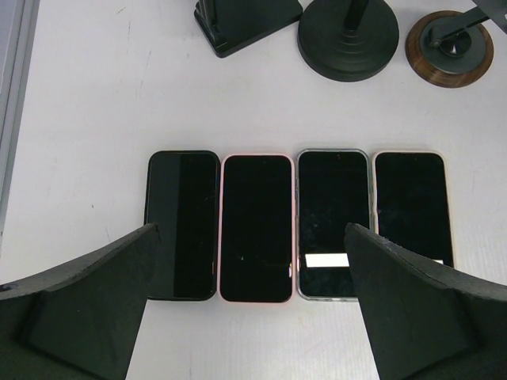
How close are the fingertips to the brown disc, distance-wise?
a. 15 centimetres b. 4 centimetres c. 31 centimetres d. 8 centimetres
c. 31 centimetres
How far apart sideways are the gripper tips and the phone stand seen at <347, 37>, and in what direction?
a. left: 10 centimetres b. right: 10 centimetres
b. right: 10 centimetres
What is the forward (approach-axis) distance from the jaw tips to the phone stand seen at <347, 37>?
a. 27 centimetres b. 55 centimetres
a. 27 centimetres
